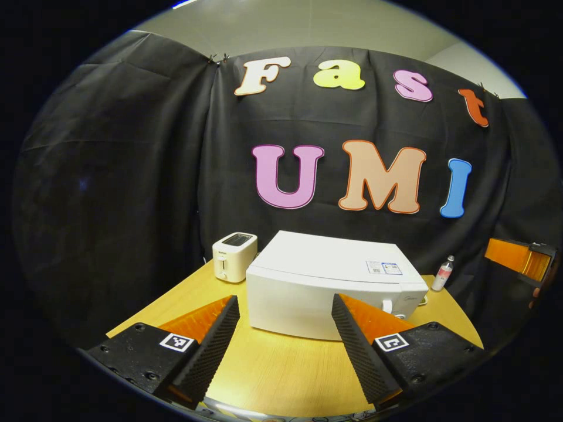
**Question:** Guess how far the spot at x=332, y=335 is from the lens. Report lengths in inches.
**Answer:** 13.6

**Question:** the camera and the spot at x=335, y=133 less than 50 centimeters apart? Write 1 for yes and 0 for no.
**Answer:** 0

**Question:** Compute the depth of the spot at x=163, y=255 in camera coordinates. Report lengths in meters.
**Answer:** 0.711

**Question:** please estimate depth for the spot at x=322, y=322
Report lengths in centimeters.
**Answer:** 33.2

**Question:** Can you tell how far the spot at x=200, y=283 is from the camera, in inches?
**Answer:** 23.5

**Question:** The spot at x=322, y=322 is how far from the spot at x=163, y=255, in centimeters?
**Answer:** 73.2

